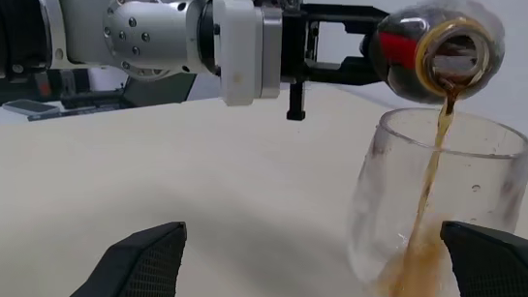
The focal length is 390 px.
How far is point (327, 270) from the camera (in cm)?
31.4
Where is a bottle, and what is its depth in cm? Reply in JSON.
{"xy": [438, 46], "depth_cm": 15.2}
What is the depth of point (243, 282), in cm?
29.6
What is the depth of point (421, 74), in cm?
16.2
